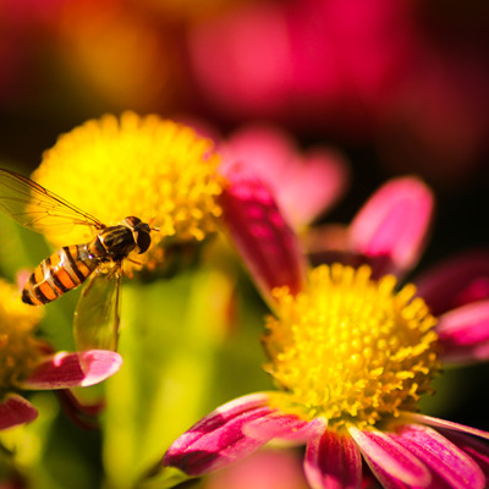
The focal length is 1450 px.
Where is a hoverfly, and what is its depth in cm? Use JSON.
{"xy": [71, 258], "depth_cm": 10.2}
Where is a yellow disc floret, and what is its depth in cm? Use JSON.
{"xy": [136, 179], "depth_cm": 10.2}
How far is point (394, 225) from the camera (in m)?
0.113
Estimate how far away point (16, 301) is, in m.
0.098
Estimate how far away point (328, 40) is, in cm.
15.2
